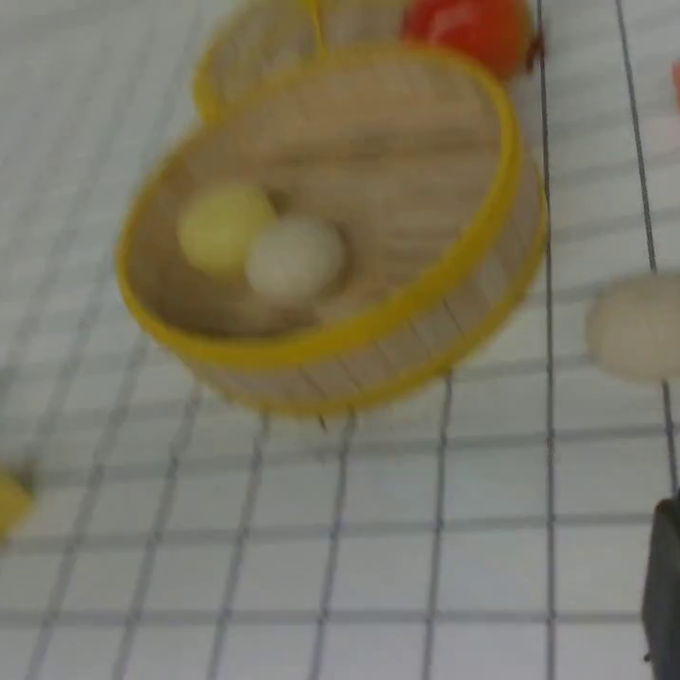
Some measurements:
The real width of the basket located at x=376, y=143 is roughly 20 cm.
